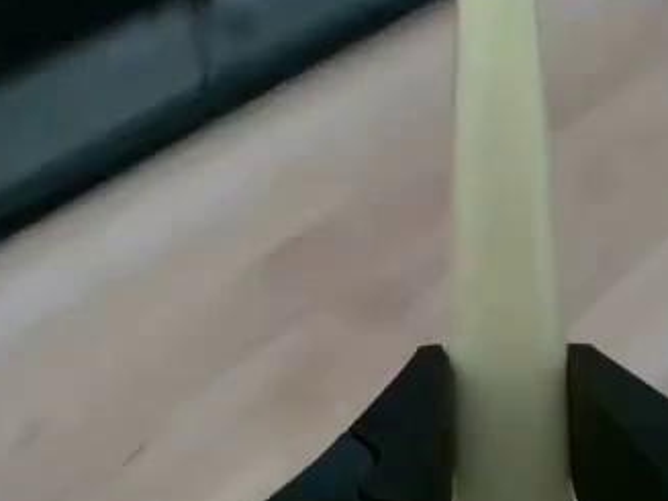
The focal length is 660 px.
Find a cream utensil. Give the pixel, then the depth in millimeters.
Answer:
(499,203), 107 millimeters

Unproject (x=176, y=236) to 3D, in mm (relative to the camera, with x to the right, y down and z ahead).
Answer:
(-84, -8, 382)

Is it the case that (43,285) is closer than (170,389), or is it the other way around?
(170,389)

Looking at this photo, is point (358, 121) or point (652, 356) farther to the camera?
point (358, 121)

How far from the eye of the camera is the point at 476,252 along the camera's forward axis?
0.10m

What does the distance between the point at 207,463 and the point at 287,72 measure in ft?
0.87

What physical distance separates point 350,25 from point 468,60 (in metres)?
0.36

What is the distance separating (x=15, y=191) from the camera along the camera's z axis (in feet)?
1.38

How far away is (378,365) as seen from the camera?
306 millimetres

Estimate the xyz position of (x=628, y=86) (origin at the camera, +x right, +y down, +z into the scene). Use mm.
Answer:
(185, -103, 393)

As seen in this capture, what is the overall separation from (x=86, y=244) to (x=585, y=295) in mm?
271

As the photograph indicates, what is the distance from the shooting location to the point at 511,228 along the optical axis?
10.5cm

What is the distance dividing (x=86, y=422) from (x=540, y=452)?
269 mm

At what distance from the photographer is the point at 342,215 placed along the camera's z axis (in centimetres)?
37.0

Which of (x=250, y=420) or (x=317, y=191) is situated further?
(x=317, y=191)

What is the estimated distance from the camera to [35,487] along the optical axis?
0.30 metres

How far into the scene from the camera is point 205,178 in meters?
0.41

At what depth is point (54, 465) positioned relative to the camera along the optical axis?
0.31 meters
